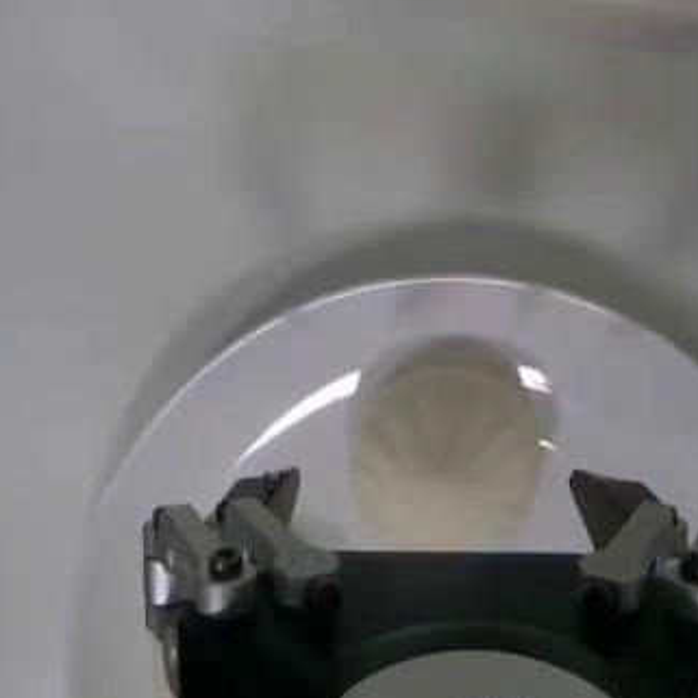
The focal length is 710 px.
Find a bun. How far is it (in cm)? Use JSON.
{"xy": [451, 435], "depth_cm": 30.7}
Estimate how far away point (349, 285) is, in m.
0.32
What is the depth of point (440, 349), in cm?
29.9
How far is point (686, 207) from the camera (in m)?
0.32
